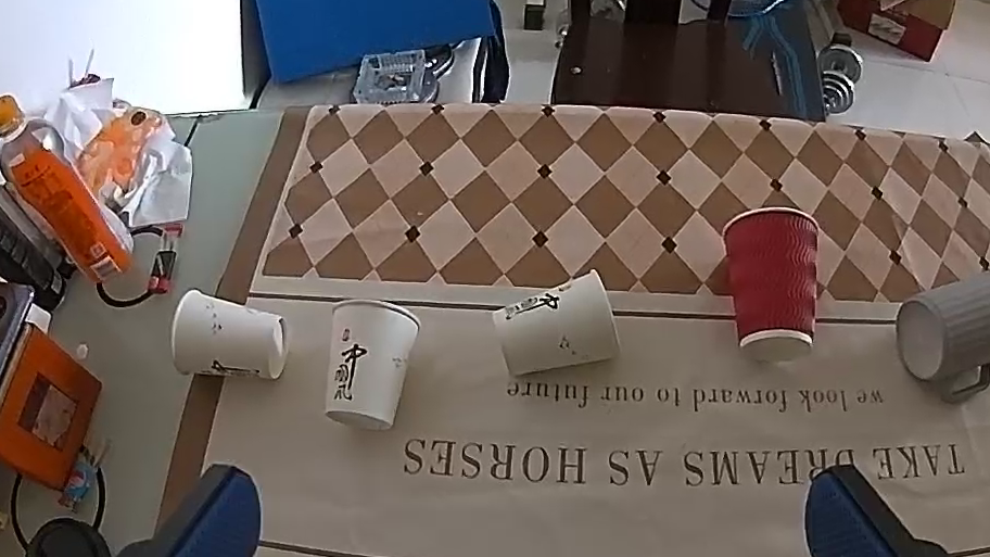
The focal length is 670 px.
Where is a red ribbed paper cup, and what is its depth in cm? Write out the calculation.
Location: (771, 280)
Endpoints: (770, 206), (770, 358)
Size in the image = 358 - 206 = 152 px
Actual size ~ 12.6 cm
Distance = focal length * actual size / size in the image = 670 * 12.6 / 152 = 55.5 cm
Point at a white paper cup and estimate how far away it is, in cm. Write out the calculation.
Location: (557, 324)
Endpoints: (500, 346), (612, 312)
Size in the image = sqrt((612 - 500)**2 + (346 - 312)**2) = 117 px
Actual size ~ 8.9 cm
Distance = focal length * actual size / size in the image = 670 * 8.9 / 117 = 51.0 cm
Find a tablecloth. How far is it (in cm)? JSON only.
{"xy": [633, 517], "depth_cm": 48.0}
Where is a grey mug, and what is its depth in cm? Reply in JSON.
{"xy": [959, 332], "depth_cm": 47.5}
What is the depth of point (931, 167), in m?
0.674
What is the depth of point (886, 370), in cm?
53.9
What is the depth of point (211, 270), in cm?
61.1
